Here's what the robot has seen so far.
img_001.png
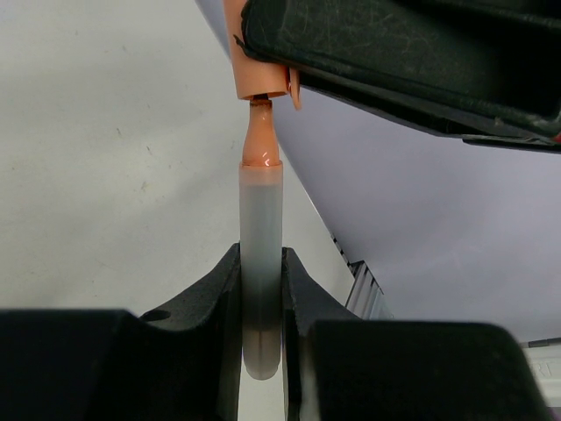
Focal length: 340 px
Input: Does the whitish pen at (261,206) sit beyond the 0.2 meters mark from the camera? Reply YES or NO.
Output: NO
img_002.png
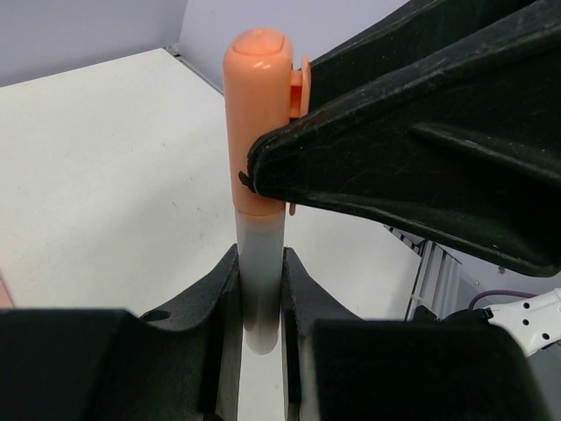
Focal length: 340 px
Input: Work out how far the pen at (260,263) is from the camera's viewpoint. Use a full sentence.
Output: The camera is separated from the pen at (260,263) by 0.106 meters.
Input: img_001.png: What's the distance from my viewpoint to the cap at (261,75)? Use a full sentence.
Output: Looking through the camera, the cap at (261,75) is about 0.093 meters away.
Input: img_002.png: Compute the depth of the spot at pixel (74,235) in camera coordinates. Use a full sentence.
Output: Relative to the camera, the spot at pixel (74,235) sits at a depth of 0.413 meters.
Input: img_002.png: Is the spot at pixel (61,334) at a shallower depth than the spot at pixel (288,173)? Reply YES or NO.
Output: YES
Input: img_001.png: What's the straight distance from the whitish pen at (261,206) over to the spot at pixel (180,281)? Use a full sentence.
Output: The segment joining the whitish pen at (261,206) and the spot at pixel (180,281) has a length of 0.278 meters.
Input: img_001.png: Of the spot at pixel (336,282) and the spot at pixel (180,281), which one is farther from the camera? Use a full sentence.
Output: In terms of distance to the camera, between the spot at pixel (180,281) and the spot at pixel (336,282) the larger belongs to the spot at pixel (336,282).
